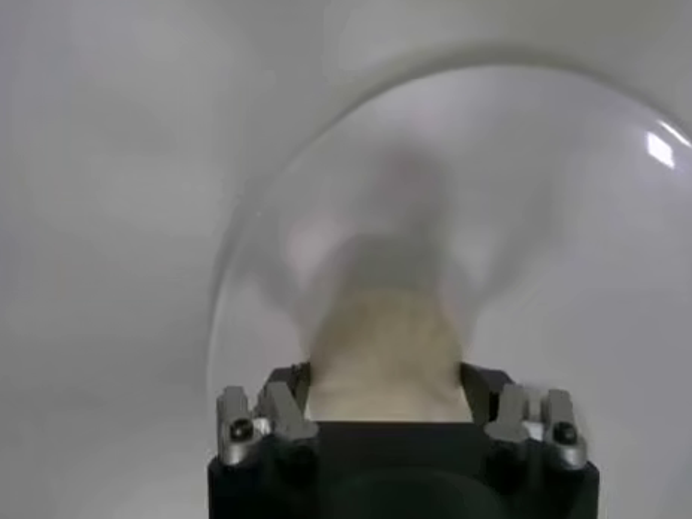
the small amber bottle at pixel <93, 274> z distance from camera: Small amber bottle not found.
